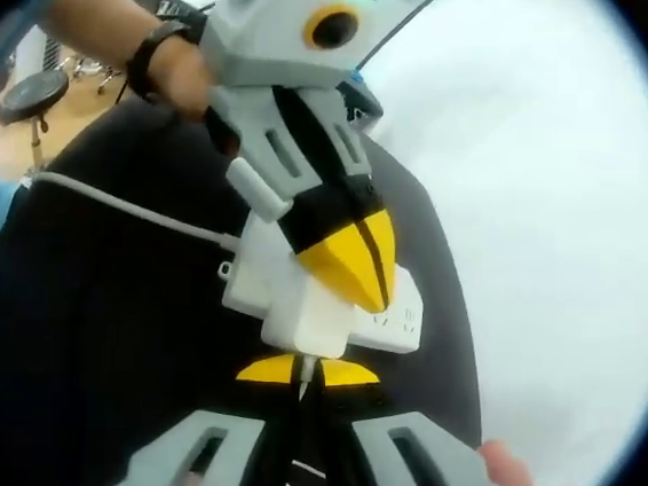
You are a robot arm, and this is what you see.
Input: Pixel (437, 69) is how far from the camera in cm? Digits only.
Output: 87.6
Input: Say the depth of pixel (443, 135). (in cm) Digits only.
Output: 73.2
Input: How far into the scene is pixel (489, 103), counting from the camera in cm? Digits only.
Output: 57.1
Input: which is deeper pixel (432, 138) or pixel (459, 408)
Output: pixel (432, 138)
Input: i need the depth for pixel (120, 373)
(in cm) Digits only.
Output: 8.9
